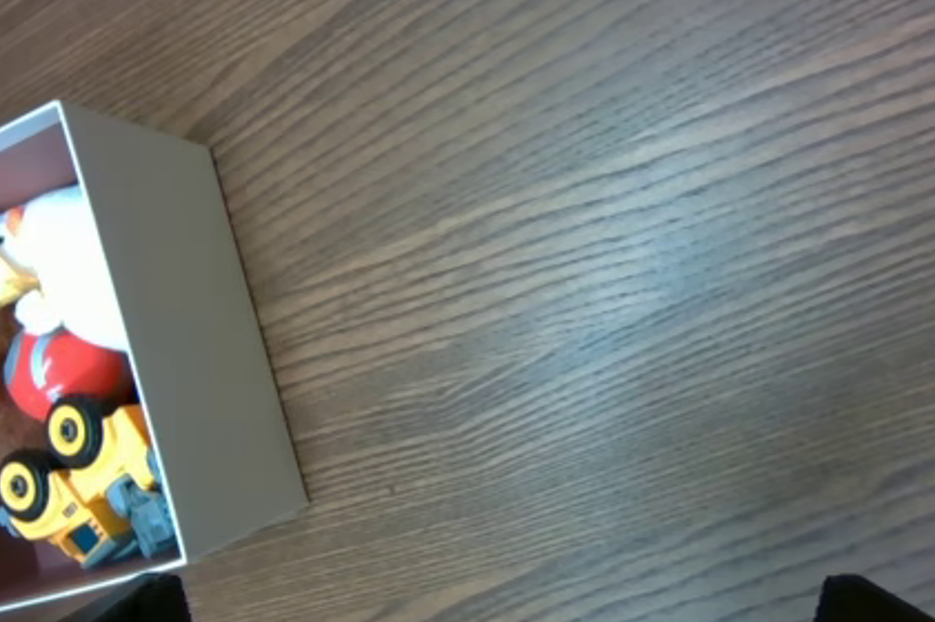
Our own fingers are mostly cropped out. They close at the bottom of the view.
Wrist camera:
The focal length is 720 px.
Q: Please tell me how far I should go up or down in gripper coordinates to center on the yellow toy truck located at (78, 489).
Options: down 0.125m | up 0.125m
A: down 0.125m
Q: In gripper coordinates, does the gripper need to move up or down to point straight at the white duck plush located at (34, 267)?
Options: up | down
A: down
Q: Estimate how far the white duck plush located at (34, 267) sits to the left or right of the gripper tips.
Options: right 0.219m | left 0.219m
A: left 0.219m
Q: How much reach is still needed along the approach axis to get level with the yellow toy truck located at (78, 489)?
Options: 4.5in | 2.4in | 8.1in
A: 8.1in
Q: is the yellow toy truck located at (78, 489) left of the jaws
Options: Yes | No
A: Yes
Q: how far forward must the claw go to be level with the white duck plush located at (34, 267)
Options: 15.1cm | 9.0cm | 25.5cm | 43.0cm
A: 25.5cm
